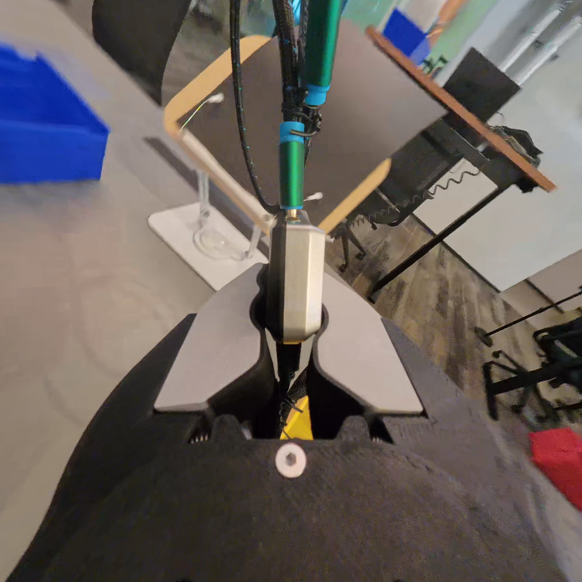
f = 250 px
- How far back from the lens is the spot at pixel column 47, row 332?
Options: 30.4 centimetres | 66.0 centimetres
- 30.4 centimetres
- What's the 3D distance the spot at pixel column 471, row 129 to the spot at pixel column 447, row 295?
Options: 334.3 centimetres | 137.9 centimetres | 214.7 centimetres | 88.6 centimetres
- 214.7 centimetres
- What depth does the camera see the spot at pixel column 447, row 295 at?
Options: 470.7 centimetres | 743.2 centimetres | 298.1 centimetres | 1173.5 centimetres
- 298.1 centimetres
